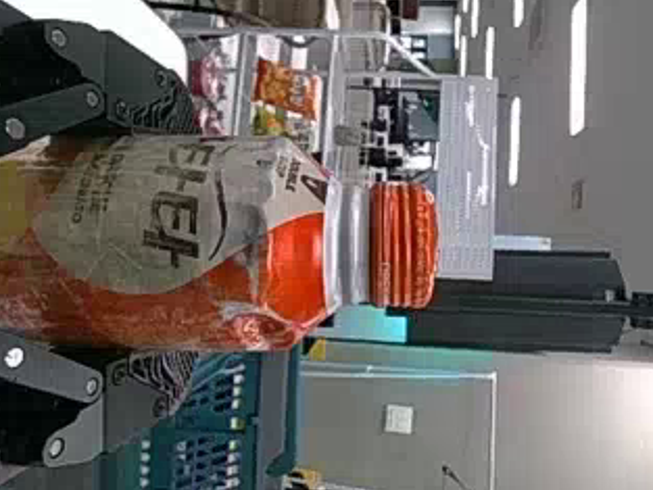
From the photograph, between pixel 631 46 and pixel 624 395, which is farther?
pixel 631 46

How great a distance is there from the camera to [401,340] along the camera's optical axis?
2214 mm

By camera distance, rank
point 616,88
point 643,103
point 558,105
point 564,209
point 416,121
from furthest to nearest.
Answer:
point 416,121, point 558,105, point 564,209, point 616,88, point 643,103

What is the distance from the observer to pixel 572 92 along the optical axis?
13.598 ft

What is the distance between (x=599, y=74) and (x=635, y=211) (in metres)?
1.424

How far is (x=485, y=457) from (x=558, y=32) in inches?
186.33

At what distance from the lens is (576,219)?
152.47 inches

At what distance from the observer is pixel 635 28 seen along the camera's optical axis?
3063mm

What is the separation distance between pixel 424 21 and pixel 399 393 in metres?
8.760

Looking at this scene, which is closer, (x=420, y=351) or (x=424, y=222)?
(x=424, y=222)

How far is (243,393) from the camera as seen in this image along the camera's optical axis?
0.483 metres

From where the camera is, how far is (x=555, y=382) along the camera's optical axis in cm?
204.0

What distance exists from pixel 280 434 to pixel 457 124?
129.6cm

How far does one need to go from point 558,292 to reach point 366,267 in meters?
1.457

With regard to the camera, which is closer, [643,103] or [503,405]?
[503,405]

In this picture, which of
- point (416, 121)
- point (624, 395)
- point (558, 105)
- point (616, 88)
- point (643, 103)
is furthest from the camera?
point (416, 121)

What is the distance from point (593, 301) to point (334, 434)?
1.405 metres

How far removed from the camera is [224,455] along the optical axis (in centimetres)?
48.4

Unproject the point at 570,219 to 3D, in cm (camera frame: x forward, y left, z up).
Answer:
(401.0, -227.6, 23.4)

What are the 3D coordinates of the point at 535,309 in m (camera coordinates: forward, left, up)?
(1.374, -0.661, -0.205)

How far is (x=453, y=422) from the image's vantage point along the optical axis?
212.9 cm

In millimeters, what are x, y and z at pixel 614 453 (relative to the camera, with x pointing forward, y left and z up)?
(1975, -1338, -972)

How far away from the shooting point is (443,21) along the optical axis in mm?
8900
